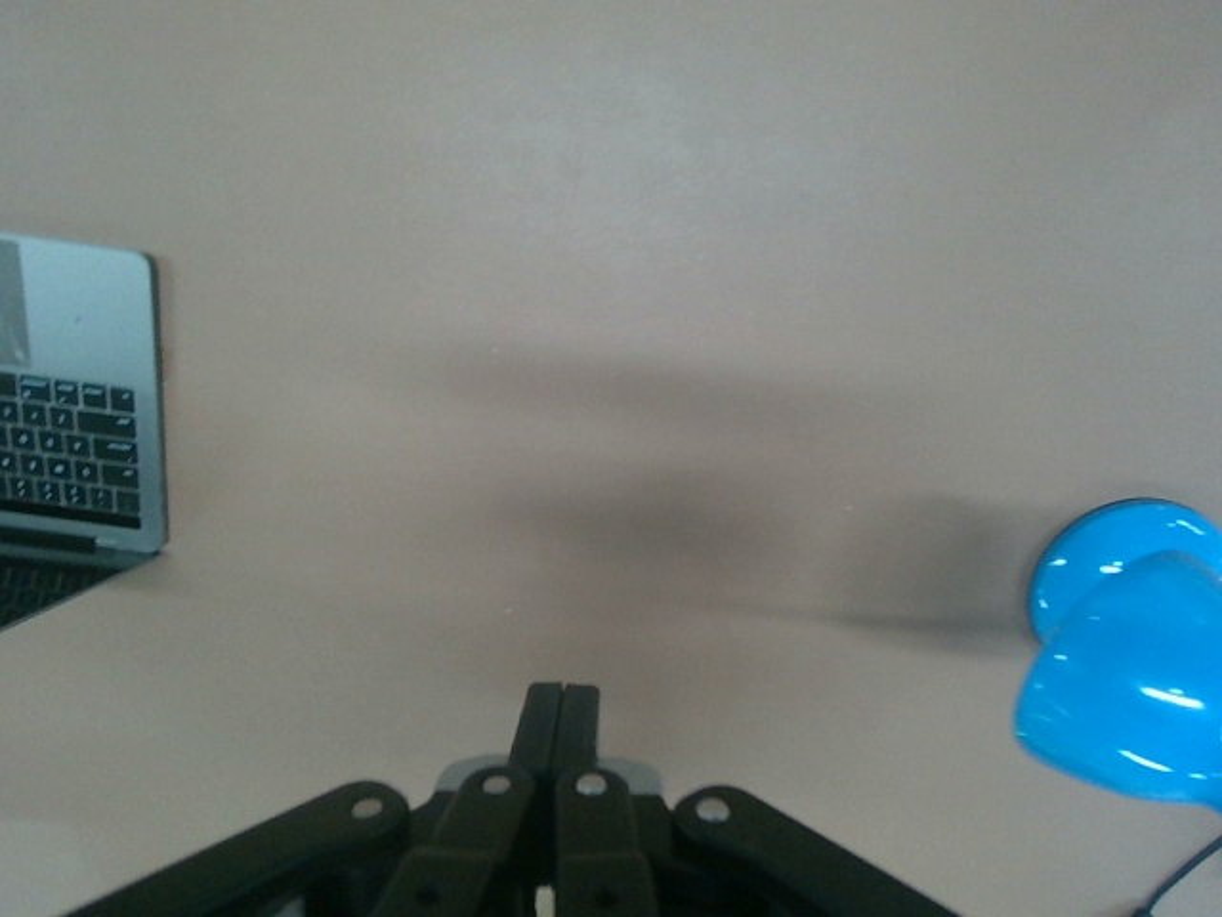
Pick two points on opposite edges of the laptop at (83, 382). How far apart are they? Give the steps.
Real size ≈ 22.3 cm
Opposite edges: (83, 245), (83, 589)
Size in the image = 589 − 245 = 344 px
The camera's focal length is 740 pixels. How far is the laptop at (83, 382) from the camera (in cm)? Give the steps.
Depth = focal length × real size / size in the image = 740 × 22.3 / 344 = 48.0 cm
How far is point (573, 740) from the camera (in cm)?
13.5
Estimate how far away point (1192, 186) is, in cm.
45.6
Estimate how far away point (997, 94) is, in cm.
44.3
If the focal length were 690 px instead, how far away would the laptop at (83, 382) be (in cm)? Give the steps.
Depth = focal length × real size / size in the image = 690 × 22.3 / 344 = 44.7 cm
